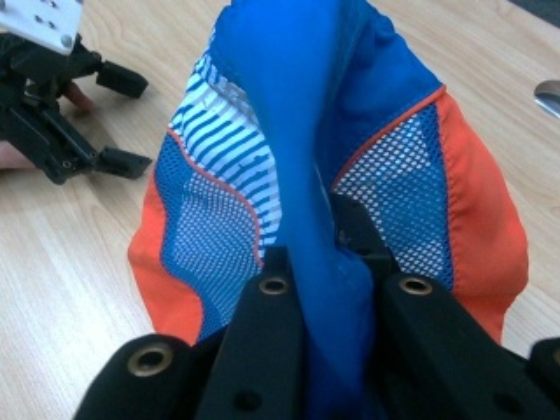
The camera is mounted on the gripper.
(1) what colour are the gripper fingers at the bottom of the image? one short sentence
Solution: The gripper fingers are black.
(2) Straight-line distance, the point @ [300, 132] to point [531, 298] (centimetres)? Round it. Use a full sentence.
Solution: The direct distance between the point @ [300, 132] and point [531, 298] works out to 27 cm.
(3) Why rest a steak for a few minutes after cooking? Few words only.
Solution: So it keeps more juice
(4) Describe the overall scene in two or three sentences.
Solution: A black gripper at the bottom of the frame is holding up a piece of fabric with mesh and striped panels over a light wood-grain surface. Another black gripper is partly visible at the upper left, and the edge of a shiny metal object shows at the right.
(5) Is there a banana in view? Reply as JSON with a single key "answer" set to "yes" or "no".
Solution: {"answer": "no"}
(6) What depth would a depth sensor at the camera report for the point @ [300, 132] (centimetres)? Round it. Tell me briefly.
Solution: The point @ [300, 132] lies at roughly 8 cm from the camera.
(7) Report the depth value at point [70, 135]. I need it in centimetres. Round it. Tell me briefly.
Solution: The photo places point [70, 135] at a depth of 28 cm.
